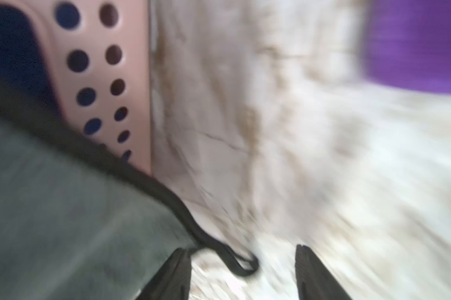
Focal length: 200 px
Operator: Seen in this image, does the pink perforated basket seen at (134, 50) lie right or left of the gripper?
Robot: left
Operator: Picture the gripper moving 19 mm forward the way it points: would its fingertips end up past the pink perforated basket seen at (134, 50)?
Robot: no
